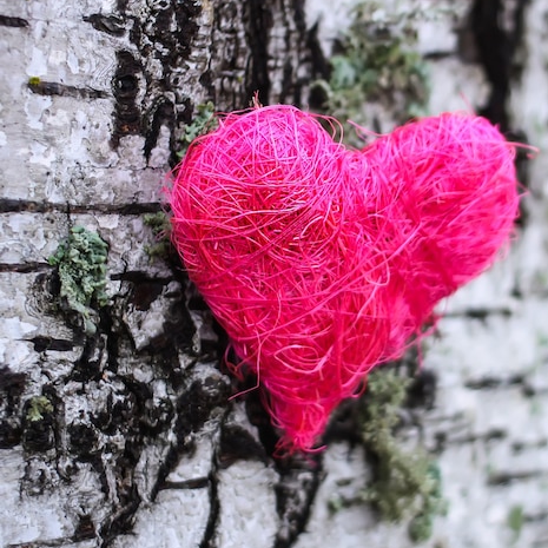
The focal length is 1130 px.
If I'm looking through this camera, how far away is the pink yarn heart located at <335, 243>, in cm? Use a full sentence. In this image, the depth of the pink yarn heart located at <335, 243> is roughly 21.8 cm.
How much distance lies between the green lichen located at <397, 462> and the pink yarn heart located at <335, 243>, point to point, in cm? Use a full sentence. The Euclidean distance from the green lichen located at <397, 462> to the pink yarn heart located at <335, 243> measures 6.1 cm.
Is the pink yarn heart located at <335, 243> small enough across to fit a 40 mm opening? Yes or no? No
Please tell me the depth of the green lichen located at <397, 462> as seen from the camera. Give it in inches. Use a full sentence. The camera is separated from the green lichen located at <397, 462> by 10.0 in.
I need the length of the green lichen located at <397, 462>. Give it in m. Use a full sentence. The estimated length of the green lichen located at <397, 462> is 0.040 m.
